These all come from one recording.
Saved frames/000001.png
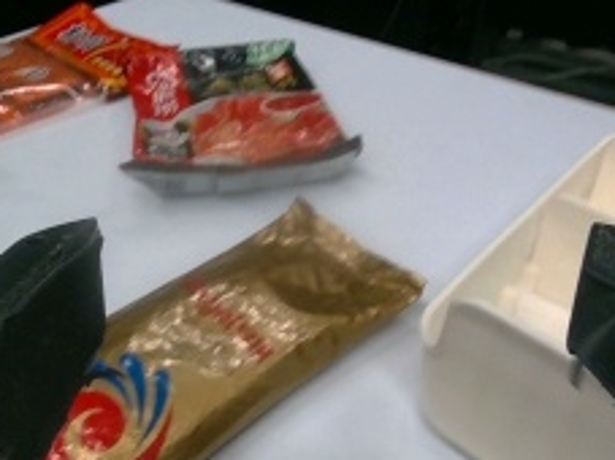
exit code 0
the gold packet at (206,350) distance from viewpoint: 25 cm
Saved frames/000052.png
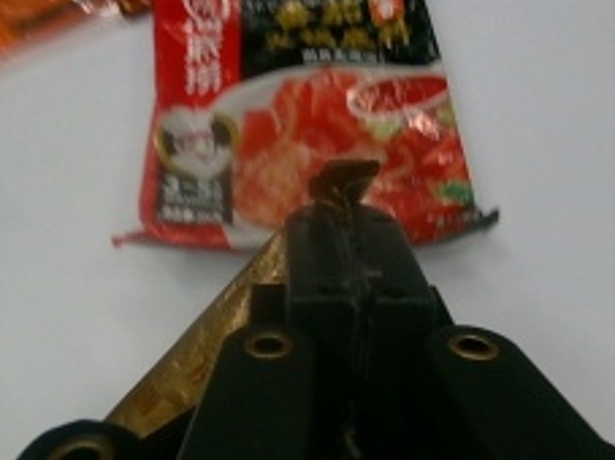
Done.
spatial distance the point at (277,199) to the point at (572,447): 19 cm
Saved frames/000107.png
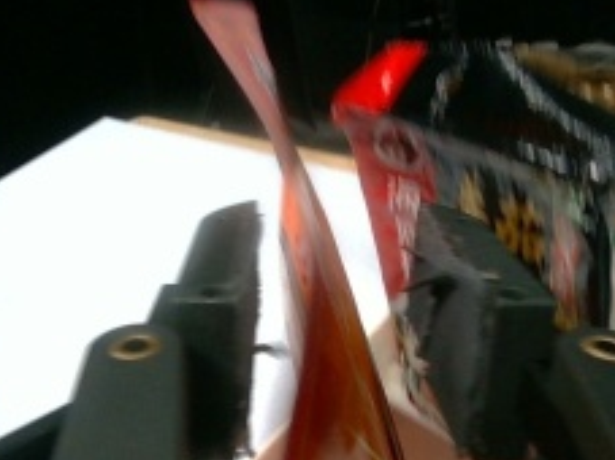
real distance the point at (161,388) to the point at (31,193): 67 cm
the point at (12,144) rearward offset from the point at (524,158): 115 cm
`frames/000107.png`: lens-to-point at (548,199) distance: 17 cm
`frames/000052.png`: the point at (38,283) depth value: 25 cm
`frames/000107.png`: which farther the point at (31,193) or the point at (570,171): The point at (31,193)
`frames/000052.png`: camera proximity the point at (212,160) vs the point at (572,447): The point at (572,447)
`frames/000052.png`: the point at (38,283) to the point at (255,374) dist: 22 cm
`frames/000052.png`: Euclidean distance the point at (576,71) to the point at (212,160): 20 cm
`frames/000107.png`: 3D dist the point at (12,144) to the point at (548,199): 139 cm
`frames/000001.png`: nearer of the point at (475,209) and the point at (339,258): The point at (339,258)
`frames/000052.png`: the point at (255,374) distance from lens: 7 cm
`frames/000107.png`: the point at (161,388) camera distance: 6 cm
